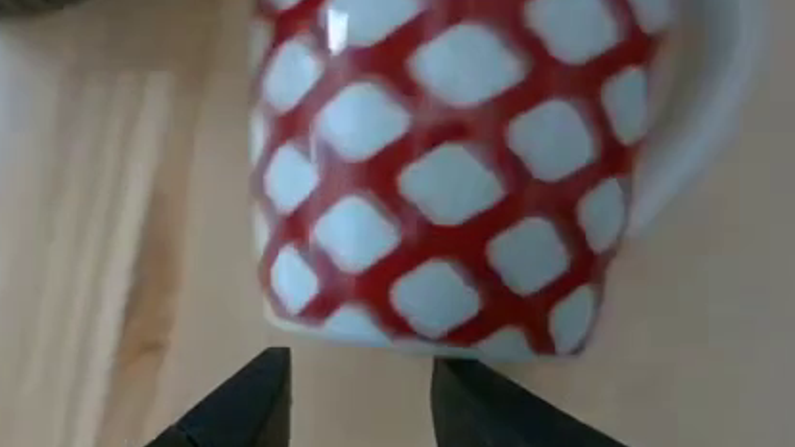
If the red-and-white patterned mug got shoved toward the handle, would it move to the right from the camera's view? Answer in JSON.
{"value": "yes"}
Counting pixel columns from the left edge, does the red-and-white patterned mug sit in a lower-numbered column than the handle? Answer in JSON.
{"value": "yes"}
